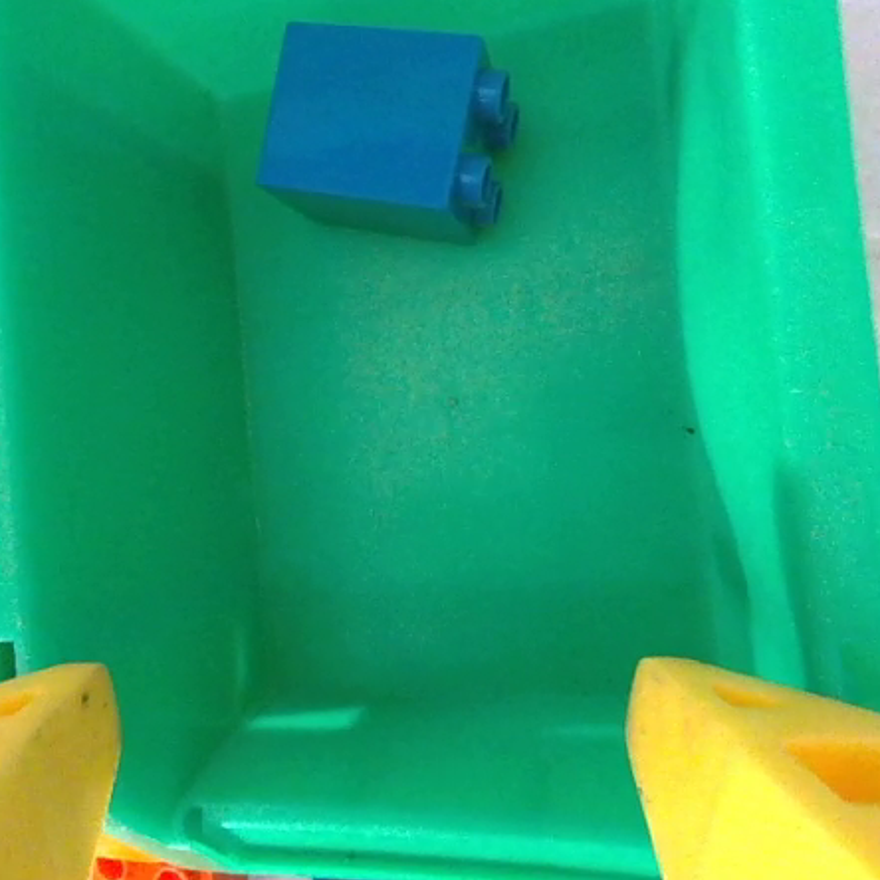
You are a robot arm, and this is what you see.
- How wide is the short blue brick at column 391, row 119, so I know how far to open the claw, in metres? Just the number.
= 0.048
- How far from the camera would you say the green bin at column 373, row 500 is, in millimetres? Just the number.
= 173
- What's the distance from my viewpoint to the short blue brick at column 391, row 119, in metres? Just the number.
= 0.139
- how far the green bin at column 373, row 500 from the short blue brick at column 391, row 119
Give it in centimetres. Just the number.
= 8.0
